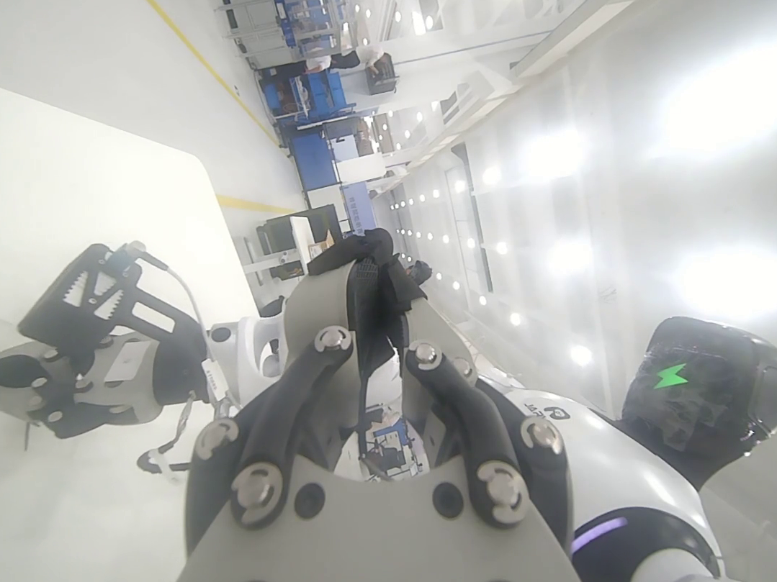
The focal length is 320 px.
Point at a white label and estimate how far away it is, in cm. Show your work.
Position in the image: (217, 383)
Endpoints: (208, 359), (223, 398)
Span in pixels = sqrt((223 - 208)^2 + (398 - 359)^2) = 42 px
True span: about 3.4 cm
Depth = focal length * true span / span in pixels = 320 * 3.4 / 42 = 25.9 cm
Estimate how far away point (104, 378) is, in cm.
24.6
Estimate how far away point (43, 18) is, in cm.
136.5
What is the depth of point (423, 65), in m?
5.03
